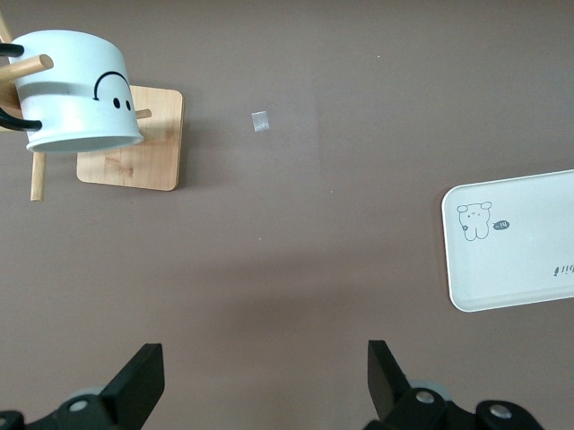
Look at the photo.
Query: Test item: indicate whether the black handle at (29, 124) is located left or right of the gripper. Use a full sentence.
Result: The black handle at (29, 124) is positioned to the gripper's left.
Query: Are my fingertips within 50cm of the cup at (76, 103)? Yes or no?
Result: yes
Query: Please report the up or down distance, in the wrist camera image, between the gripper's pointing line and the black handle at (29, 124). No need to be exact. Use a full sentence.
Result: In the gripper frame, the vertical correction needed to align with the black handle at (29, 124) is 12cm up.
Query: How far is the black handle at (29, 124) beyond where the jaws currently end, along the gripper axis? No need to be exact. Use a full sentence.
Result: The along-axis distance from the fingertips to the black handle at (29, 124) works out to 11cm.
